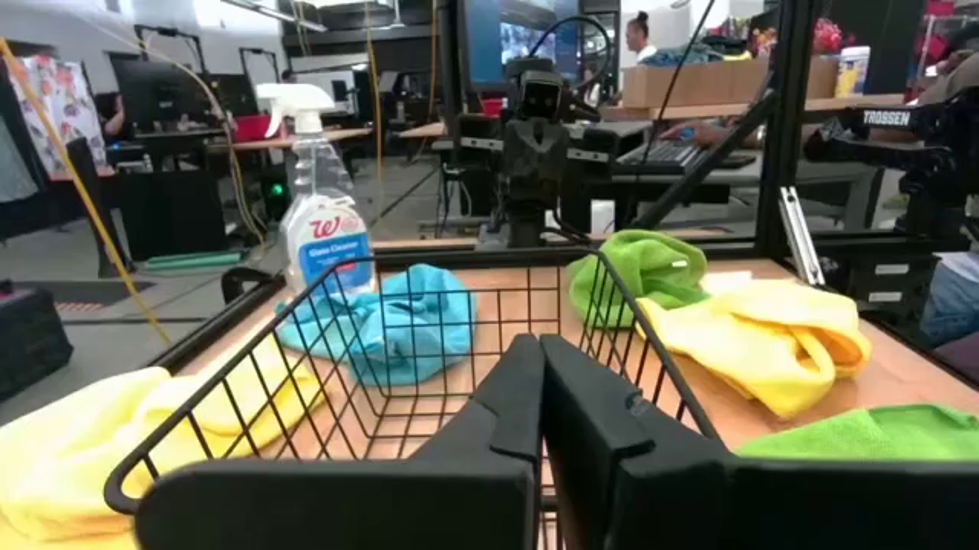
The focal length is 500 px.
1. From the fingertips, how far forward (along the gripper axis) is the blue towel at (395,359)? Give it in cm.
Roughly 31.2 cm.
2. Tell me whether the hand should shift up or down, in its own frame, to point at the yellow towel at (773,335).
Down.
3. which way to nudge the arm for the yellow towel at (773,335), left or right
Right.
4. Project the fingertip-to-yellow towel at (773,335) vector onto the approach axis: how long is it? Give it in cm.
Roughly 29.0 cm.
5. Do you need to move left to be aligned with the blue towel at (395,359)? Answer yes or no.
Yes.
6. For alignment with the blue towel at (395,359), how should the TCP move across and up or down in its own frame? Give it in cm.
Left 10.3 cm, then down 17.2 cm.
